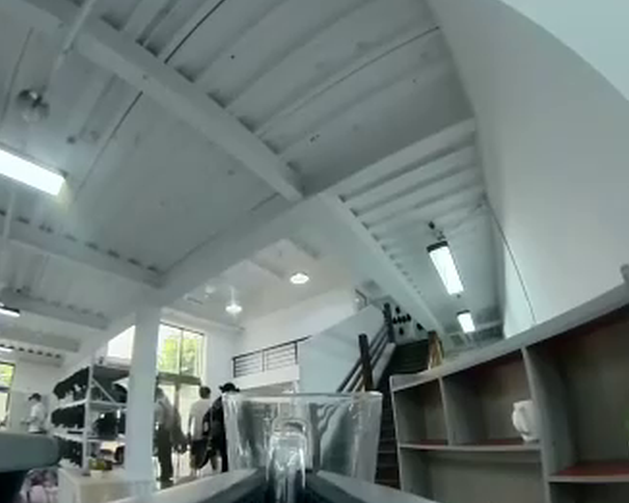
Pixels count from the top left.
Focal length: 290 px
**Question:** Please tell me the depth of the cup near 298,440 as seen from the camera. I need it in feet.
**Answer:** 0.3

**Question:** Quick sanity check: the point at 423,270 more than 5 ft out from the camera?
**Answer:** Yep

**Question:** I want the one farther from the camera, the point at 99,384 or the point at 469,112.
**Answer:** point at 99,384

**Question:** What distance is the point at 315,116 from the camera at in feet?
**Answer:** 6.2

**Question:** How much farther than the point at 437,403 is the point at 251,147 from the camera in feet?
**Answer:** 3.0

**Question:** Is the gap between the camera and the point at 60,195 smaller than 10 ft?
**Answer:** Yep

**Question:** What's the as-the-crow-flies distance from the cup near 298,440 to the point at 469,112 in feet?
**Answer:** 6.9

